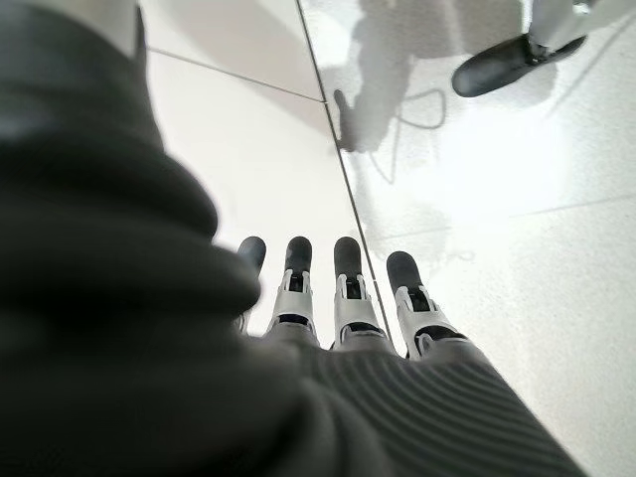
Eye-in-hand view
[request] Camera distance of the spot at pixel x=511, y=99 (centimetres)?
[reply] 50.6 centimetres
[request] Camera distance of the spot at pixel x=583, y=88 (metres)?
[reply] 0.463 metres
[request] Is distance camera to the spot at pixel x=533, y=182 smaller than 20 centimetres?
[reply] no
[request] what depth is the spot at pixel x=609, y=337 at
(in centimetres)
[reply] 52.5 centimetres
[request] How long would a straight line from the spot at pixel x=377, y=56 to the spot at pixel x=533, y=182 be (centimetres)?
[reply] 36.7 centimetres
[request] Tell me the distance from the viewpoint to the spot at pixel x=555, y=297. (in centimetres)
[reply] 54.7 centimetres
